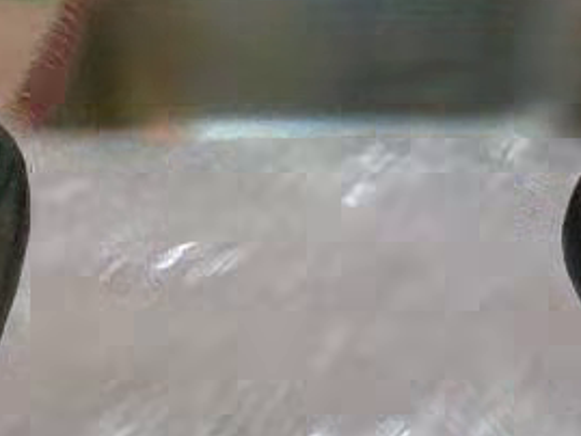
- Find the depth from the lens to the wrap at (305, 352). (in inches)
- From where the picture was taken, the wrap at (305, 352) is about 9.5 inches away.
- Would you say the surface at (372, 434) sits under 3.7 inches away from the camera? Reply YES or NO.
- NO
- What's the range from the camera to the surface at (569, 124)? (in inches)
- Relative to the camera, the surface at (569, 124) sits at a depth of 26.8 inches.
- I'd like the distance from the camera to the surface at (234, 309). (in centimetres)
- Along the camera's viewing axis, the surface at (234, 309) is 25.7 centimetres out.
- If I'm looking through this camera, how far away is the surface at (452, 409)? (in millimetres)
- The estimated depth of the surface at (452, 409) from the camera is 229 millimetres.
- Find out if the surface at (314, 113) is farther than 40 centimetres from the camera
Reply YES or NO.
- YES
